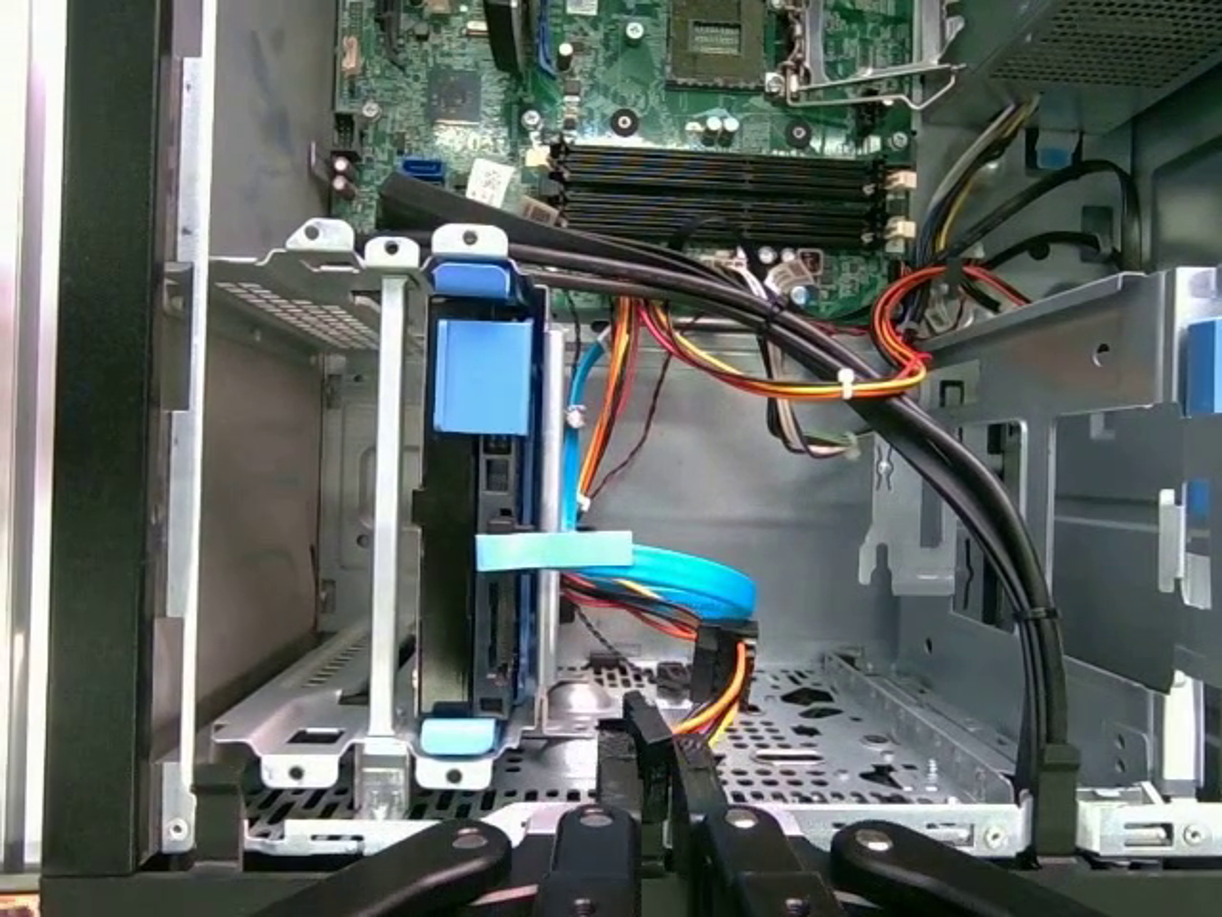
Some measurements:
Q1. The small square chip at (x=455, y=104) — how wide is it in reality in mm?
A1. 21

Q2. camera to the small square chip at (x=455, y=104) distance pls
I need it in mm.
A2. 313

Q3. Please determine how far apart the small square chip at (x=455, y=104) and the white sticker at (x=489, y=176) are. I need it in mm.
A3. 91

